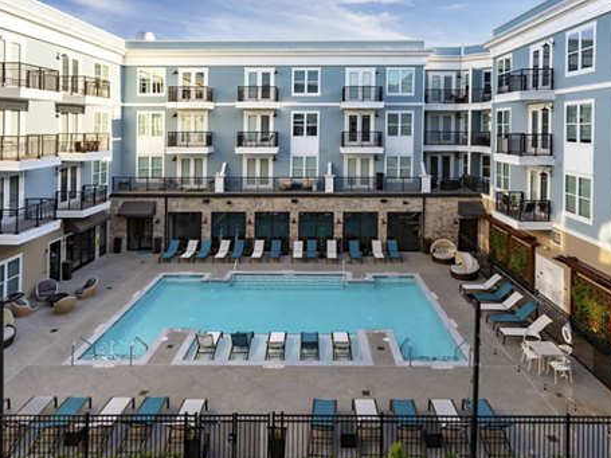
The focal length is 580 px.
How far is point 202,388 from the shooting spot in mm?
14173

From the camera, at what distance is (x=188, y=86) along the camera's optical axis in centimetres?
3257

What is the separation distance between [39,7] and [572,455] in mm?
22576

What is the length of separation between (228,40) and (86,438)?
2674 centimetres

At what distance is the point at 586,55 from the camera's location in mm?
17996

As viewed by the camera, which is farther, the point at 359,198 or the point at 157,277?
the point at 359,198

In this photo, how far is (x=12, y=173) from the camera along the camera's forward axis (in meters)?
20.4

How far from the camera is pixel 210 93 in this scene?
32481 millimetres

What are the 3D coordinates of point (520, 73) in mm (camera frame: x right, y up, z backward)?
(8510, 6171, -22519)

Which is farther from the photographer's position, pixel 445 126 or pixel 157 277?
pixel 445 126

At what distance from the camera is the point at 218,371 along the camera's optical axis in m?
15.3

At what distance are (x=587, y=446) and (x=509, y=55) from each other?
730 inches

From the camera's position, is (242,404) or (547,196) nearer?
(242,404)

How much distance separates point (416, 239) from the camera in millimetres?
31363

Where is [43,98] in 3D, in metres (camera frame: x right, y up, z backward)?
(-8.94, 4.46, -20.26)

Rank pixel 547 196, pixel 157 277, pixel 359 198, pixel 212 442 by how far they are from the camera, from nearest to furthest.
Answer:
pixel 212 442, pixel 547 196, pixel 157 277, pixel 359 198

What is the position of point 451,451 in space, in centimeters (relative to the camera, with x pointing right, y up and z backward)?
(273, -415, -1069)

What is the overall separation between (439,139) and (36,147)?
2247 centimetres

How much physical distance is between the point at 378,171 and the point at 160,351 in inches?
746

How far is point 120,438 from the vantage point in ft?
37.9

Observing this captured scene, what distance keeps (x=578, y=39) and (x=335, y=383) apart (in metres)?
13.6

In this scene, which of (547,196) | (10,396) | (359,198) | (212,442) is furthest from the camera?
(359,198)

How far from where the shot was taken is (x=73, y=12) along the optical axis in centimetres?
2691
